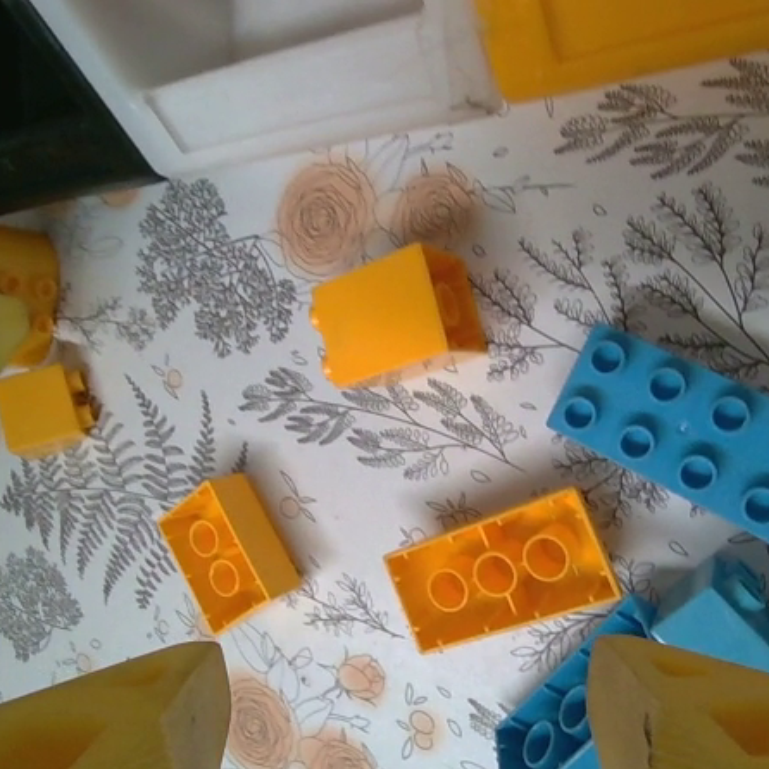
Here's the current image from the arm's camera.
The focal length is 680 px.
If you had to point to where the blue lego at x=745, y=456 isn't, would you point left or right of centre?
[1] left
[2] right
1
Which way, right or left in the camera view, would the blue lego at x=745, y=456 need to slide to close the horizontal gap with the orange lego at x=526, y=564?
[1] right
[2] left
2
